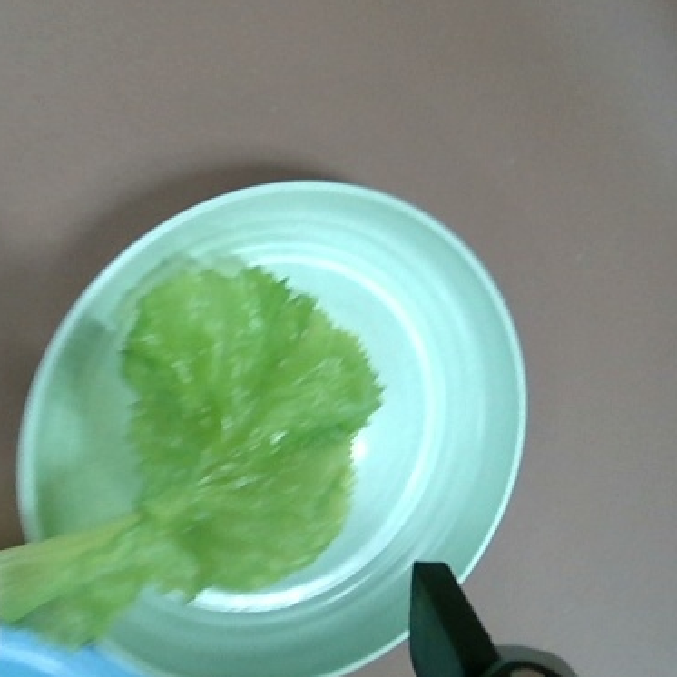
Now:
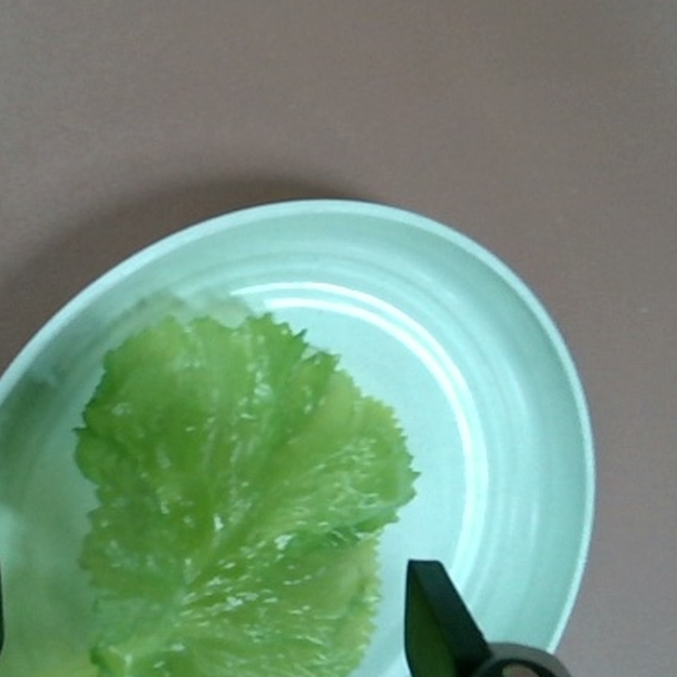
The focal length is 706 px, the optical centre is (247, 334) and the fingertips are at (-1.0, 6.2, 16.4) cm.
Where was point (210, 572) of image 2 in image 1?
[222, 460]
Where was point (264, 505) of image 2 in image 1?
[260, 409]
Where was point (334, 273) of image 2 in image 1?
[312, 235]
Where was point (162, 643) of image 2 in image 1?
[188, 509]
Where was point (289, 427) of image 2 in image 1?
[279, 352]
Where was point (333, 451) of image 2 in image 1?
[310, 367]
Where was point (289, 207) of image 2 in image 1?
[274, 187]
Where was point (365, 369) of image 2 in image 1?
[338, 307]
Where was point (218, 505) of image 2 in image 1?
[226, 410]
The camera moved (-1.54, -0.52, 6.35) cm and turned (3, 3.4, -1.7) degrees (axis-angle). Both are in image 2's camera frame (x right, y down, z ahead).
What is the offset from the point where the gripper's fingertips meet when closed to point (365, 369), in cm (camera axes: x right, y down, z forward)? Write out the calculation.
Same point in image 1: (338, 307)
Lens distortion: small
Corrected for the turn = (338, 307) rotated by (-3, -3.4, 1.7) degrees = (296, 346)
Disparity in x = 296 - 365 = -69 px
Pixels from centre = 296 - 247 = 49 px
Depth = (focal length · move right - pixels from centre · move ahead) / disparity = (706 · (-1.54) - 49 · 6.35) / (-69) = (-1087.24 - 311.15) / (-69) = -1398.39 / (-69) = 20.3 cm
Right of the camera = (x - centre x) · depth / focal length = (365 - 247) · 20.3 / 706 = 3.4 cm
Down from the camera = (y - centre y) · depth / focal length = (369 - 334) · 20.3 / 706 = 1.0 cm
Offset = (right, down, depth) - fingertips = (3.4, 1.0, 20.3) - (-1.0, 6.2, 16.4) = (4.4, -5.2, 3.9) cm
Between the fingers? no
